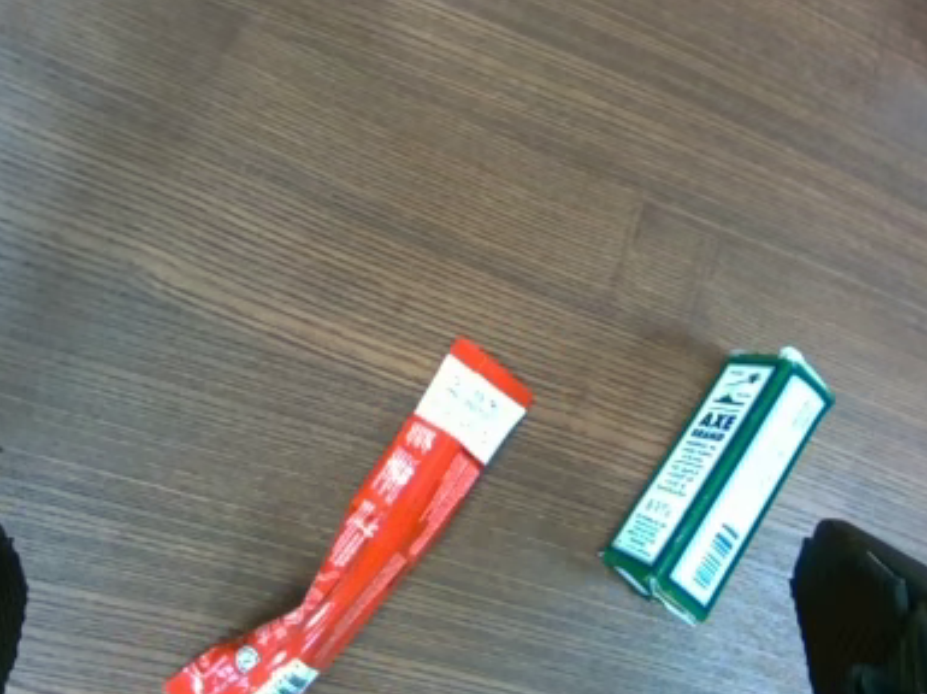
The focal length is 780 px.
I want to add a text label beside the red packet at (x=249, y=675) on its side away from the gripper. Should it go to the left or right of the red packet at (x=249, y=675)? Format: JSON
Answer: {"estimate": "left"}
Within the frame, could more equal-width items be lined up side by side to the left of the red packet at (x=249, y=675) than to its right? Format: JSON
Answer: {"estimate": "no"}
